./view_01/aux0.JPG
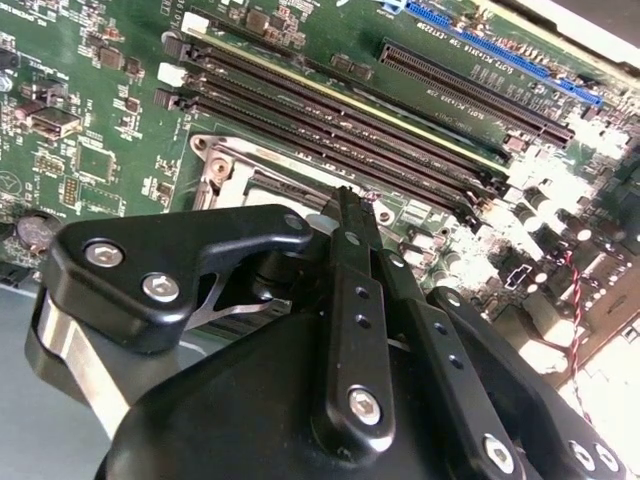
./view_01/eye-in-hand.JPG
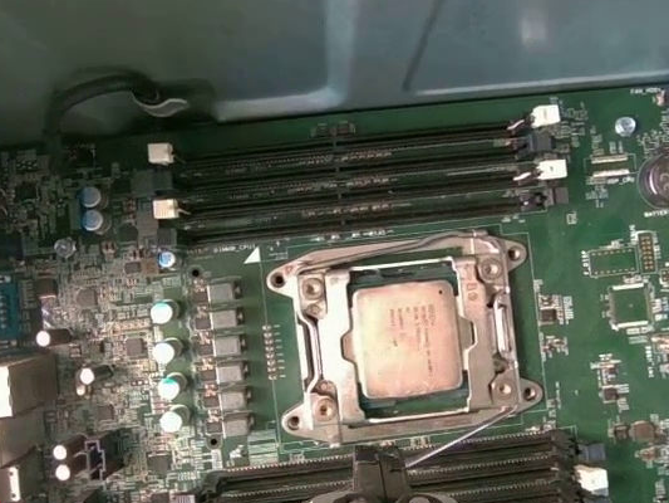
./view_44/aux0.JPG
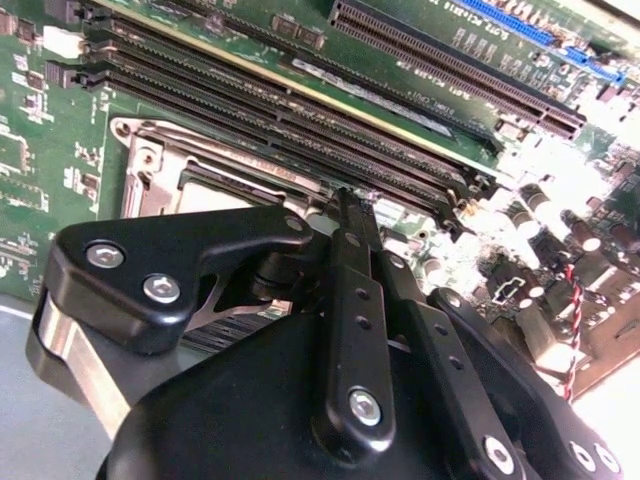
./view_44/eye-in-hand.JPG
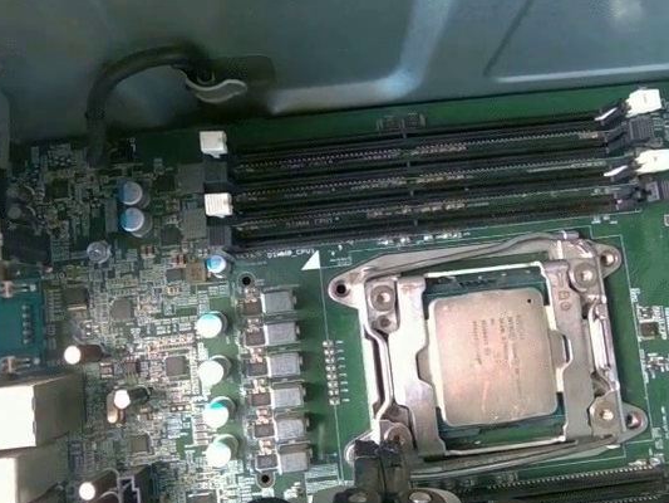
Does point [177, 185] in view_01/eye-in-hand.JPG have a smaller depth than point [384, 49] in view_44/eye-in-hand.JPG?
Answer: No
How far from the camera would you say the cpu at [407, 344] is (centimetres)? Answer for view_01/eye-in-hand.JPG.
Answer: Roughly 18.7 cm
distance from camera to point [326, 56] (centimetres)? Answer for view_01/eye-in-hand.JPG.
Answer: Roughly 15.9 cm
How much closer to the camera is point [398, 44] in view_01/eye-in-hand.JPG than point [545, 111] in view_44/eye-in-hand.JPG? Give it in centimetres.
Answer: 2.8 cm
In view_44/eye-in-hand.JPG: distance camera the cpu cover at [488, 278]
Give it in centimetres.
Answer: Roughly 16.8 cm
